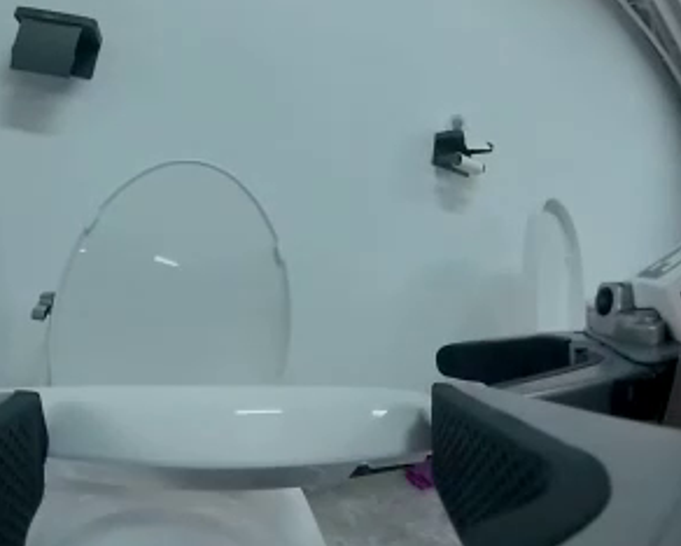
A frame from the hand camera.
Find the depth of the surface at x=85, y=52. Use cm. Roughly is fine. ~52 cm
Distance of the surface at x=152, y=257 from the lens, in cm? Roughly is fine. ~46 cm
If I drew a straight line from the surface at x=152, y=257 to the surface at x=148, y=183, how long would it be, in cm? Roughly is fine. ~11 cm
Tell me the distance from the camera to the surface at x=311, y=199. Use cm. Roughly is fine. ~88 cm
